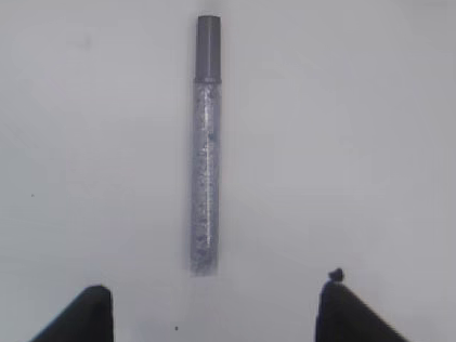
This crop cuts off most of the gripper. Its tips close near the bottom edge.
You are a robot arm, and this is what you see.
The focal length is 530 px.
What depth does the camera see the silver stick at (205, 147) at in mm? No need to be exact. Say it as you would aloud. two hundred sixty-three millimetres
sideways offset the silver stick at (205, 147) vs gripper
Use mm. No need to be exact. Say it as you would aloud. left by four millimetres
